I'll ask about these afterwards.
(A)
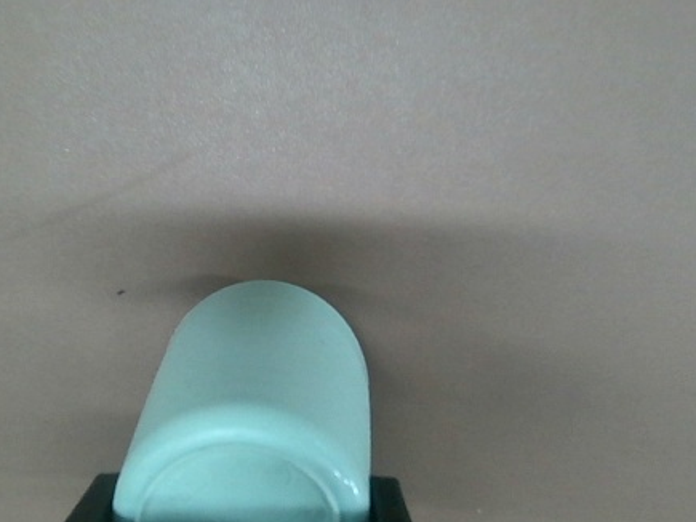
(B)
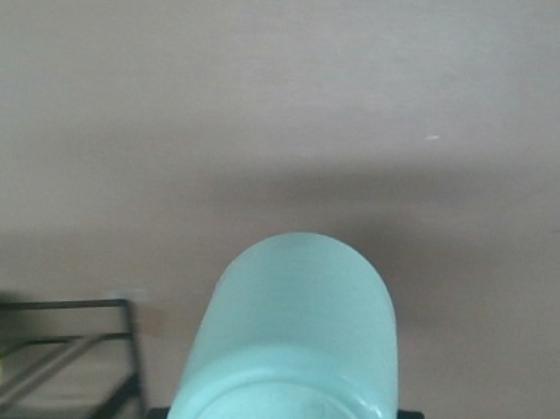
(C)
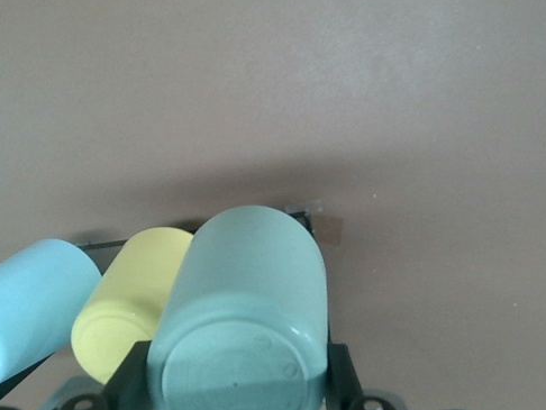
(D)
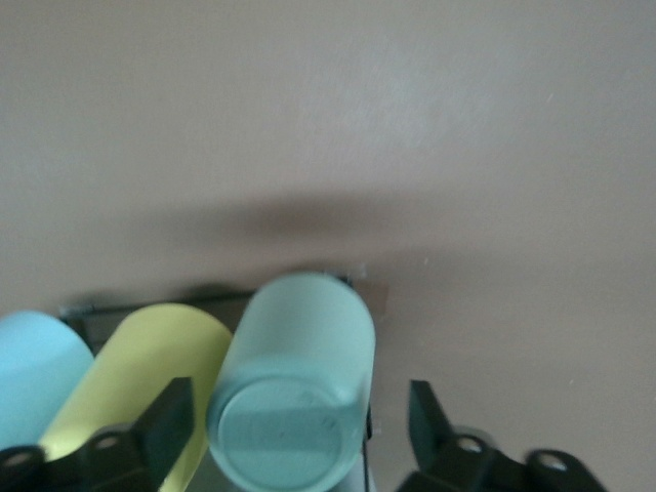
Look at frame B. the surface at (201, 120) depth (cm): 41.4
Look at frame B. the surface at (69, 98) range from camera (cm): 42.8
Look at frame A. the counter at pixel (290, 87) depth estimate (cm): 20.5
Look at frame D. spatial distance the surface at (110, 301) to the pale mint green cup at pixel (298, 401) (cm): 22.3
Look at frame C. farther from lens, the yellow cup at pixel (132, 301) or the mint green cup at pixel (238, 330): yellow cup
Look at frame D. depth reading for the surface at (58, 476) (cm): 10.2
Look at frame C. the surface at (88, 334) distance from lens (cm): 23.2
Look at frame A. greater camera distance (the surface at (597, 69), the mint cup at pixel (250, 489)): surface at (597, 69)
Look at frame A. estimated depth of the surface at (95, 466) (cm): 22.1
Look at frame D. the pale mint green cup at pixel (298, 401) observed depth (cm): 14.3
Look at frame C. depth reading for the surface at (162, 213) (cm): 37.8
